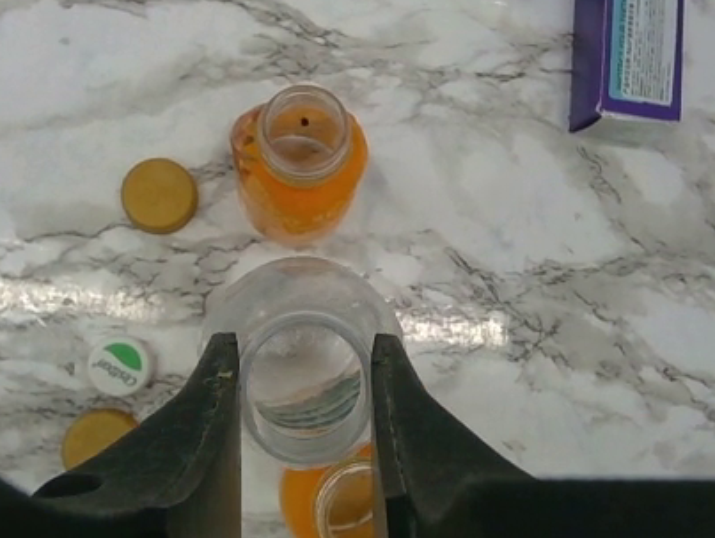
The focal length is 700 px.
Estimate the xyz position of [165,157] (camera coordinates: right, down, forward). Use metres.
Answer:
(-0.106, -0.061, 0.380)

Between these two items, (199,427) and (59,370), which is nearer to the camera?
(199,427)

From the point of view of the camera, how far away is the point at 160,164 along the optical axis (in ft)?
1.206

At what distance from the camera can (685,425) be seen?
40.4cm

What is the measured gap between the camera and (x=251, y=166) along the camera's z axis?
1.007 feet

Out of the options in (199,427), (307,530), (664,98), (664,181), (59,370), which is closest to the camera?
(199,427)

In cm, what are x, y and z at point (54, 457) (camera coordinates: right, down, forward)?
(-15.6, 9.7, 35.3)

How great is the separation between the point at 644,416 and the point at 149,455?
0.375m

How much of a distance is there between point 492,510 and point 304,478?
258 mm

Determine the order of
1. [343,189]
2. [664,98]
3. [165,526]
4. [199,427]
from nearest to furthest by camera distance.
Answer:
1. [165,526]
2. [199,427]
3. [343,189]
4. [664,98]

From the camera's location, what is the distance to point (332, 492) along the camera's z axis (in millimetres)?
269

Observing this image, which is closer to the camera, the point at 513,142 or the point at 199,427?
the point at 199,427

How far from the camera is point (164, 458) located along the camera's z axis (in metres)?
0.083

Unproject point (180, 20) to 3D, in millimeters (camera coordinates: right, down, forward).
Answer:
(-101, -141, 391)

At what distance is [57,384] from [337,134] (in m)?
0.203

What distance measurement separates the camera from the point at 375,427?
0.334 ft

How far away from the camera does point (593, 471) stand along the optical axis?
15.48 inches

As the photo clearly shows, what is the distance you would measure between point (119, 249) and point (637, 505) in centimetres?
36.6

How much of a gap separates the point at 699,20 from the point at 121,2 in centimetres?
35.4

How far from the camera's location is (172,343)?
369 mm

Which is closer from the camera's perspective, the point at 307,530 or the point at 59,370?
the point at 307,530

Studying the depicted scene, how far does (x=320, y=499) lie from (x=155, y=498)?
21.2cm

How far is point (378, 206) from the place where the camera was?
39.4cm
